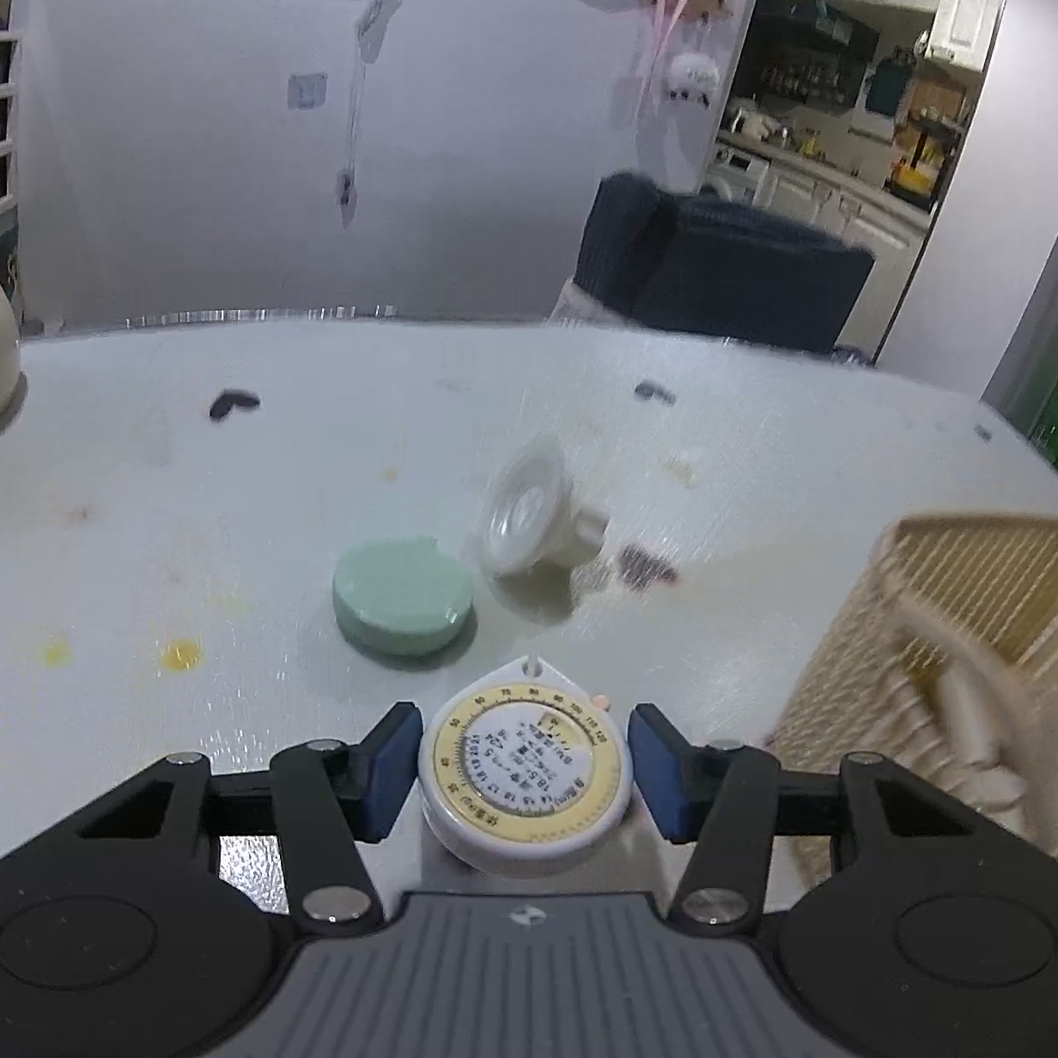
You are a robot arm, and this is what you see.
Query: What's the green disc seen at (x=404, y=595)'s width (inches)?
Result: 2.0in
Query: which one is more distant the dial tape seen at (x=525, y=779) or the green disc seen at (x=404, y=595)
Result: the green disc
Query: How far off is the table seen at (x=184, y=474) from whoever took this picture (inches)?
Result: 10.4in
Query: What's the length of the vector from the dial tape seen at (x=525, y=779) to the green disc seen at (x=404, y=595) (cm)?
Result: 10.7cm
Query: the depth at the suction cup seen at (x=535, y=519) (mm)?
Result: 239mm
